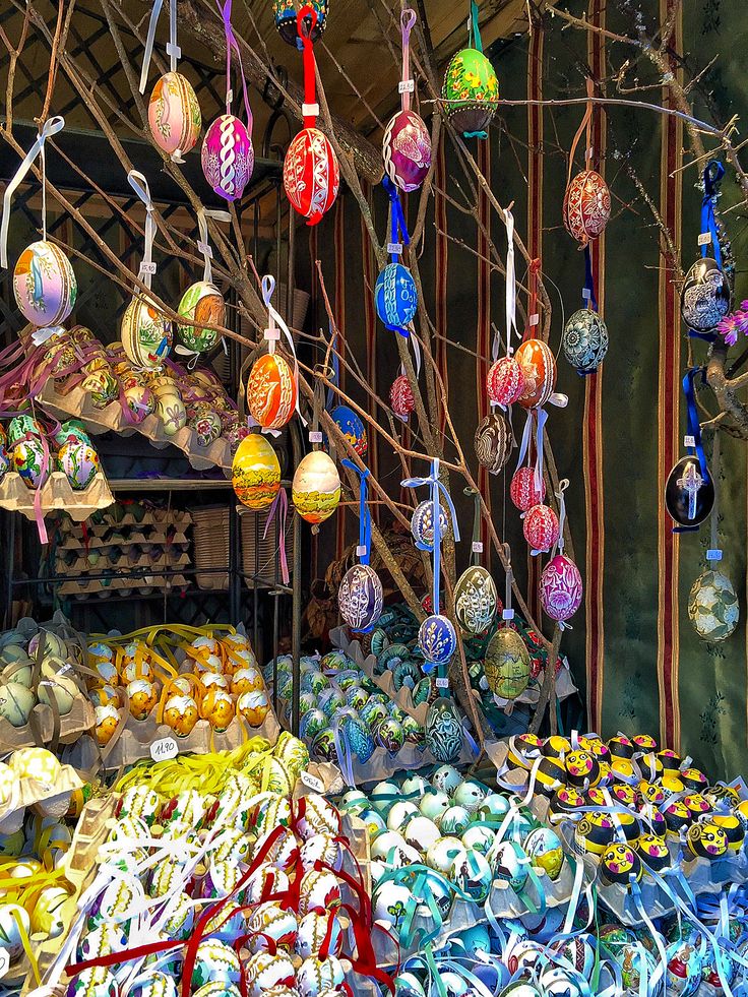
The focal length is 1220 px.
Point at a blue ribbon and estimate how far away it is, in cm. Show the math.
Location: (435, 516)
Opposite edges: (431, 461), (437, 614)
Apparent size = sqrt((437 - 431)^2 + (614 - 461)^2) = 153 px
Physical size: about 15.0 cm
Distance = focal length * physical size / apparent size = 1220 * 15.0 / 153 = 119.6 cm
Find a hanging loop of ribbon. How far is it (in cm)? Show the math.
Location: (149, 225)
Opposite edges: (136, 170), (149, 290)
Apparent size = sqrt((149 - 136)^2 + (290 - 170)^2) = 121 px
Physical size: about 10.8 cm
Distance = focal length * physical size / apparent size = 1220 * 10.8 / 121 = 108.9 cm
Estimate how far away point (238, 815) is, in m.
1.05
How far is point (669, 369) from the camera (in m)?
1.34
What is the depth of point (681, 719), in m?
1.34
